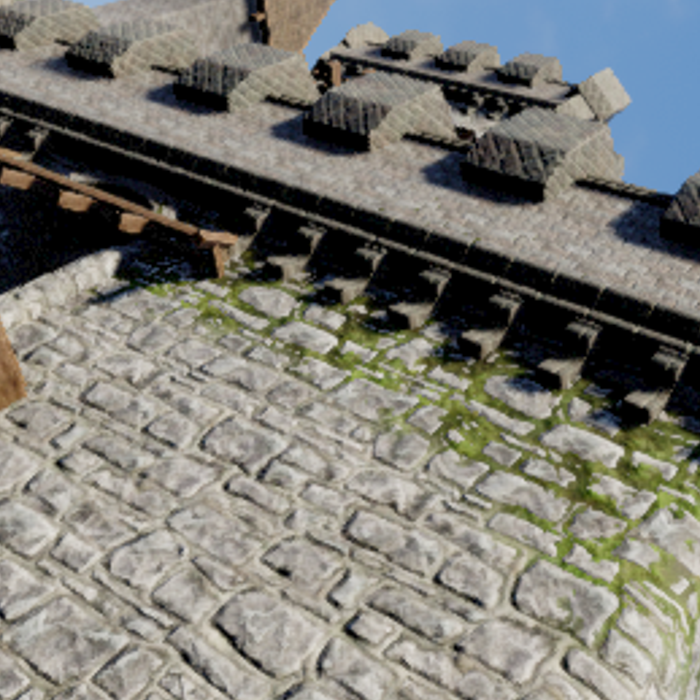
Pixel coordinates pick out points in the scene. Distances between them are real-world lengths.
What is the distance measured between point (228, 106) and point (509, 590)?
10.4 meters

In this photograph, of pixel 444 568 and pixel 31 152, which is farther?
pixel 31 152

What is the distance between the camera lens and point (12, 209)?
13.9 metres

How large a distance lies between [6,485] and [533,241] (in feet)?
20.6

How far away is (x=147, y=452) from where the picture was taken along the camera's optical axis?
859cm

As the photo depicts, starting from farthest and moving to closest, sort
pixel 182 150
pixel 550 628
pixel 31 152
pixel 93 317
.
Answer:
pixel 31 152
pixel 182 150
pixel 93 317
pixel 550 628

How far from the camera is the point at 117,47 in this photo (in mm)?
16748

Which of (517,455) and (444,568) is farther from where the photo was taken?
(517,455)

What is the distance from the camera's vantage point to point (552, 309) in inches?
370

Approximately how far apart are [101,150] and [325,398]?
7150 mm

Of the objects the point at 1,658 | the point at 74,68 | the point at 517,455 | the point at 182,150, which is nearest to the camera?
the point at 1,658

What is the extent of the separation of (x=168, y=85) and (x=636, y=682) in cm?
1341

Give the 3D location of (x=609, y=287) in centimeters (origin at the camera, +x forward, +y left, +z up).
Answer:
(929, -291, 68)

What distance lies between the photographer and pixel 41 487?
8325mm

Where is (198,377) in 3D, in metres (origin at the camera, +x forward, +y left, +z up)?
(9.55, 1.53, -0.31)

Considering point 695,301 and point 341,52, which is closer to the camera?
point 695,301

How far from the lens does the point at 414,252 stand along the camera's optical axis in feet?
34.7

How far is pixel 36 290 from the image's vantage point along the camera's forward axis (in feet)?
36.0

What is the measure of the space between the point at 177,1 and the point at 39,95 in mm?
18046

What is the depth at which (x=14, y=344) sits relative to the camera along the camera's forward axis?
10396 mm

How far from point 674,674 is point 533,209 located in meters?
6.44

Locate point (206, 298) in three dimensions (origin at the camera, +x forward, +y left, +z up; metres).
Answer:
(10.89, 1.64, 0.60)

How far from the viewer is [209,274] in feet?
37.4
